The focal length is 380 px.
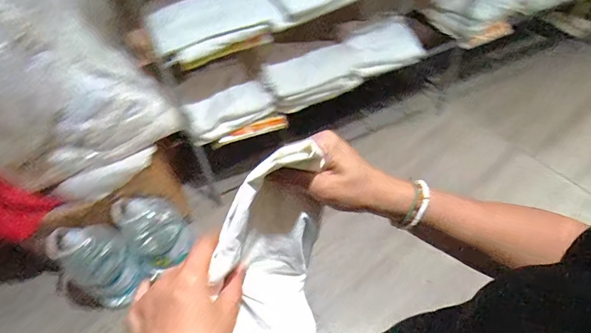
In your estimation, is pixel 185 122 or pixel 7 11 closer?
pixel 7 11

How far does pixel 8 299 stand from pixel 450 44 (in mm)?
2117

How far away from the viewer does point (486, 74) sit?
2.144 metres

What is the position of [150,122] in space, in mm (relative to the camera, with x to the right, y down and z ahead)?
(-450, -136, 1184)

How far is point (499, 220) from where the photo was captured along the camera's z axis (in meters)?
0.382

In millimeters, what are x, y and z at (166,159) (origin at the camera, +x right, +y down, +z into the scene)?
(-470, -25, 1387)

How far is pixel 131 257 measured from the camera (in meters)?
1.323

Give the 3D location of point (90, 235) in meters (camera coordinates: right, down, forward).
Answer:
(-0.656, 0.222, 1.217)

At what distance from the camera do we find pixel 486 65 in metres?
2.060

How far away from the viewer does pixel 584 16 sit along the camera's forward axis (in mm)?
2114

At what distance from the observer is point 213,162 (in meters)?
1.491

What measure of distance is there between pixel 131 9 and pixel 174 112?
12.65 inches

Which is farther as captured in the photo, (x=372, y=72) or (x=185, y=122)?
(x=372, y=72)

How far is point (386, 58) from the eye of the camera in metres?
1.657

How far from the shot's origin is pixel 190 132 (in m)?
1.337

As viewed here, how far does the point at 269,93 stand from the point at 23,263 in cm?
121.6

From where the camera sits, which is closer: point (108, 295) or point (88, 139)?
point (88, 139)

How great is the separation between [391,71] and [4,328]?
6.198ft

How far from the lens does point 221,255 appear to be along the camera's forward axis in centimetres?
32.8

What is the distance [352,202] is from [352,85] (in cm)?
127.1

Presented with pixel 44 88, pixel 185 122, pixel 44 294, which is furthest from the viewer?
pixel 44 294

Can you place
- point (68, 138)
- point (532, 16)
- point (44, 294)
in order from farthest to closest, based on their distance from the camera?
point (532, 16), point (44, 294), point (68, 138)

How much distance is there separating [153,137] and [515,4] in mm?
1586
